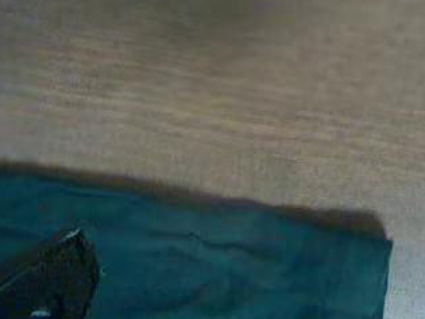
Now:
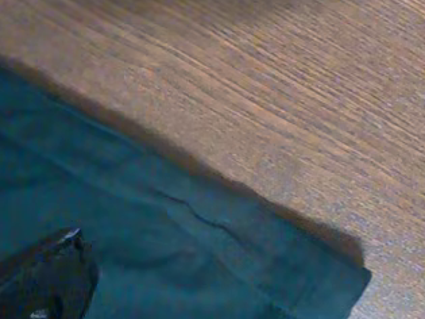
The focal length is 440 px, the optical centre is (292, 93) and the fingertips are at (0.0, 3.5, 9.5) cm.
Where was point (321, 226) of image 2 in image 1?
[331, 213]
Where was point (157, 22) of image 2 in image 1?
[113, 77]
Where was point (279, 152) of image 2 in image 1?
[268, 156]
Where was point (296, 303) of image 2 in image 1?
[327, 294]
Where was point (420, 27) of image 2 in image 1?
out of view
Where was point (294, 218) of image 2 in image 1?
[302, 214]
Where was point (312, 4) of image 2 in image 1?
[255, 5]
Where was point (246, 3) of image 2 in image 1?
[188, 28]
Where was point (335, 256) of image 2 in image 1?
[351, 237]
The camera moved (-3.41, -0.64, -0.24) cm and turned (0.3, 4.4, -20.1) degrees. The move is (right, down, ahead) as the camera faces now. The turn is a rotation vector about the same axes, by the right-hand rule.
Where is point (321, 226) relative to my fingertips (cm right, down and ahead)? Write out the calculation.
Same point in image 1: (331, 213)
Lens distortion: small
Without the rotation = (331, 213) rotated by (-0.3, -4.4, 20.1) degrees = (254, 216)
Parallax in x = 254 − 321 = -67 px
Pixels from centre = 254 − 292 = -38 px
Depth = (focal length × move right − pixels from centre × move ahead) ÷ parallax = (440 × (-3.41) − (-38) × (-0.24)) ÷ (-67) = (-1500.4 − 9.12) ÷ (-67) = -1509.52 ÷ (-67) = 22.5 cm
Right of the camera = (x − centre x) × depth ÷ focal length = (321 − 292) × 22.5 ÷ 440 = 1.5 cm
Down from the camera = (y − centre y) × depth ÷ focal length = (226 − 93) × 22.5 ÷ 440 = 6.8 cm
Offset = (right, down, depth) − fingertips = (1.5, 6.8, 22.5) − (0.0, 3.5, 9.5) = (1.5, 3.3, 13.0) cm
Between the fingers? no
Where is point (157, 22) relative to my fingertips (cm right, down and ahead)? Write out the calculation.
Same point in image 1: (113, 77)
Lens distortion: small
Without the rotation = (113, 77) rotated by (-0.3, -4.4, 20.1) degrees = (90, 10)
Parallax in x = 90 − 157 = -67 px
Pixels from centre = 90 − 292 = -202 px
Depth = (focal length × move right − pixels from centre × move ahead) ÷ parallax = (440 × (-3.41) − (-202) × (-0.24)) ÷ (-67) = (-1500.4 − 48.48) ÷ (-67) = -1548.88 ÷ (-67) = 23.1 cm
Right of the camera = (x − centre x) × depth ÷ focal length = (157 − 292) × 23.1 ÷ 440 = -7.1 cm
Down from the camera = (y − centre y) × depth ÷ focal length = (22 − 93) × 23.1 ÷ 440 = -3.7 cm
Offset = (right, down, depth) − fingertips = (-7.1, -3.7, 23.1) − (0.0, 3.5, 9.5) = (-7.1, -7.2, 13.6) cm
Between the fingers? no
